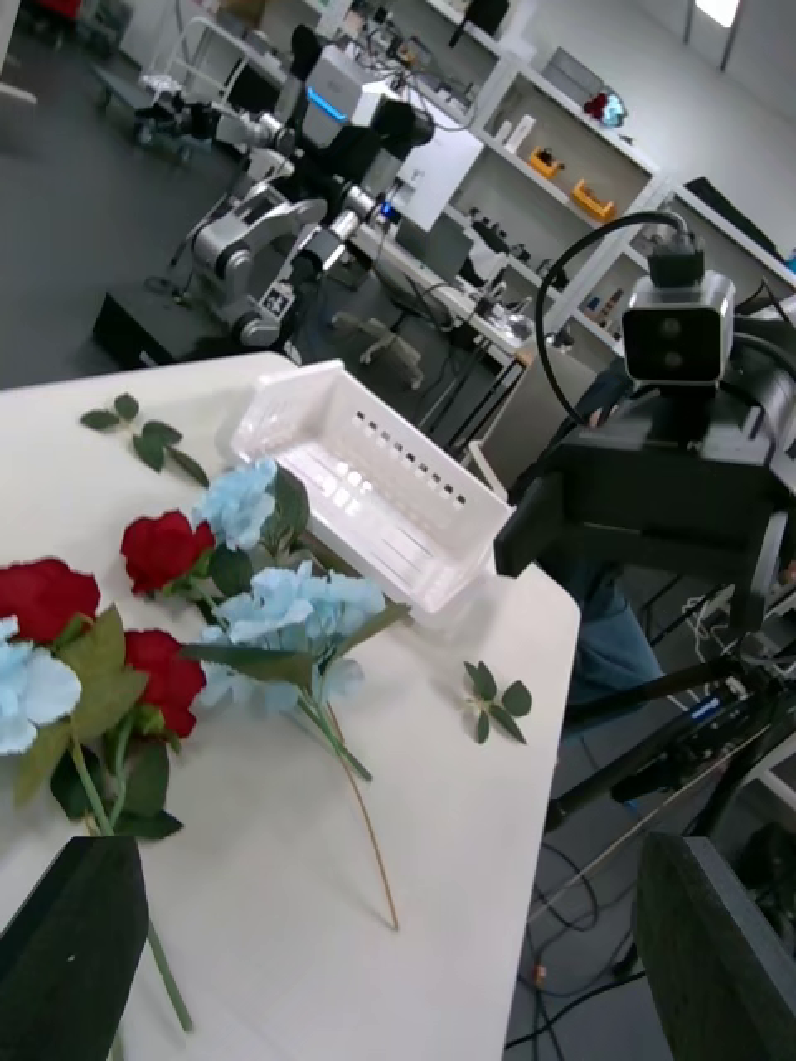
Prompt: Which edge should a side-to-side scan start from, left or right, if the blue flower at (x=236, y=509) is meant to come ahead of the green leaf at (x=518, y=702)?
Response: Left

Prompt: Starting at the blue flower at (x=236, y=509) and applying the offset to the green leaf twice, on which side of the green leaf do you land, left or right?
Response: Right

Prompt: To centre the leaf sprig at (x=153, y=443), which direction would be counterproductive to pan, left or right?
Response: Right

Prompt: Would the leaf sprig appear on the right or left if this photo were shown unmirrored?
Response: Left

Prompt: Cutting away the image from the top down, is the blue flower at (x=236, y=509) gone before the green leaf?
Response: Yes

